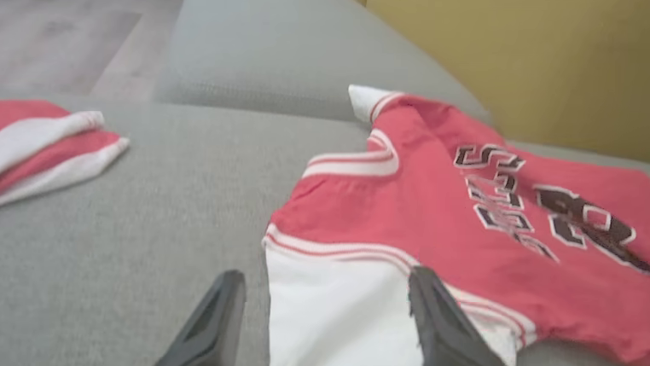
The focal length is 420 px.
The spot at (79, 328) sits 17.6 cm from the camera.
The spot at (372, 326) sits 20.0 cm from the camera.
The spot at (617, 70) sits 63.2 cm from the camera.
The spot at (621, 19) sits 60.7 cm from the camera.
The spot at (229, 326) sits 8.5 cm from the camera.
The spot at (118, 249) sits 21.9 cm from the camera.
